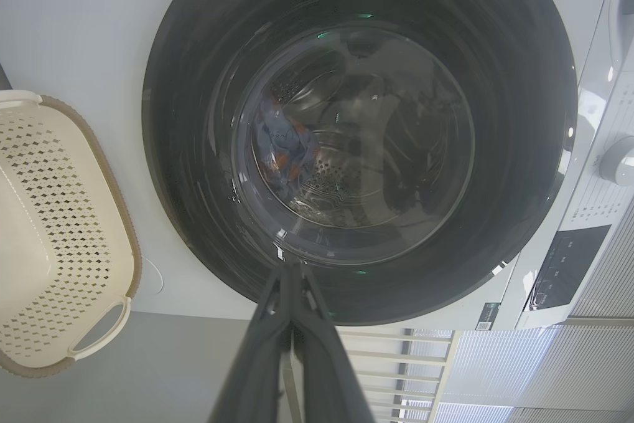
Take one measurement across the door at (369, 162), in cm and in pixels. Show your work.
Physical span ≈ 44.2 cm
Edge pixels: (148, 162), (559, 162)
Span in the image = 559 − 148 = 411 px
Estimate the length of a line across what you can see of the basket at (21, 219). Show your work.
Physical span ≈ 29.1 cm
Edge pixels: (21, 91), (21, 375)
Span in the image = 375 − 91 = 284 px
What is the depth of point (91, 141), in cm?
38.2
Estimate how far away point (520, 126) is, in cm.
28.8
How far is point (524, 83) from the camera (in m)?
0.269
